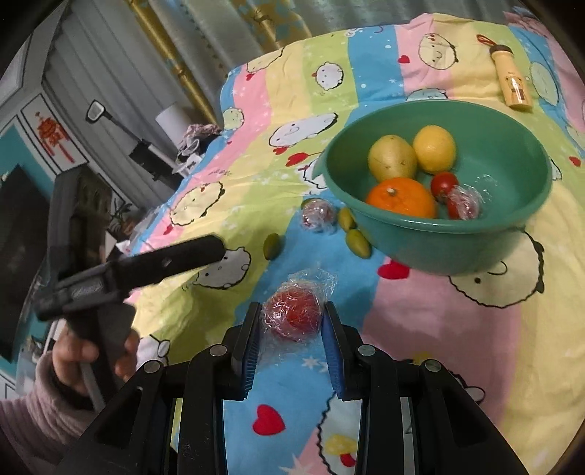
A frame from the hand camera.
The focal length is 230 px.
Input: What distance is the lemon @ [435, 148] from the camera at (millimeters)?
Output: Estimated at 183 mm.
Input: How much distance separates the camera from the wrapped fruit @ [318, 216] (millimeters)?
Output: Close to 216 mm.
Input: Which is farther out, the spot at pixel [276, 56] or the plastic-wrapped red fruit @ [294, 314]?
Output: The spot at pixel [276, 56], I'd say.
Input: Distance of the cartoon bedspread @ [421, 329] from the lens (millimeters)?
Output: It's about 129 mm away.
